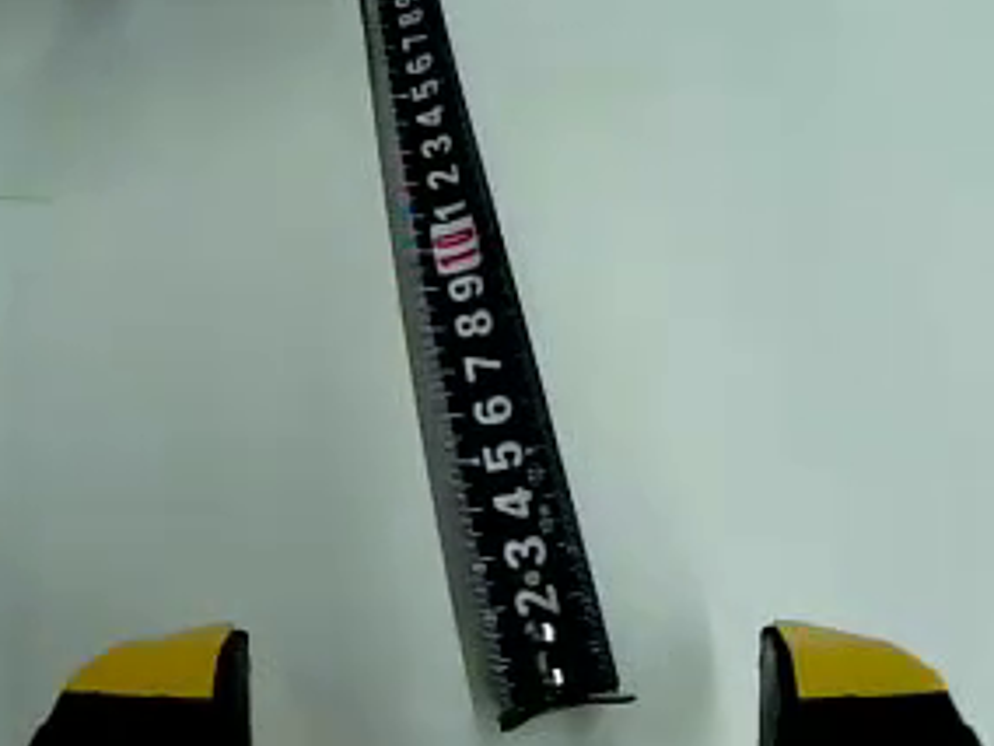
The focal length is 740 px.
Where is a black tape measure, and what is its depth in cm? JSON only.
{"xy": [512, 541], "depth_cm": 13.6}
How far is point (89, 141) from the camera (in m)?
0.189
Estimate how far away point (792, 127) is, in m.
0.206
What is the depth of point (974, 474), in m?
0.160
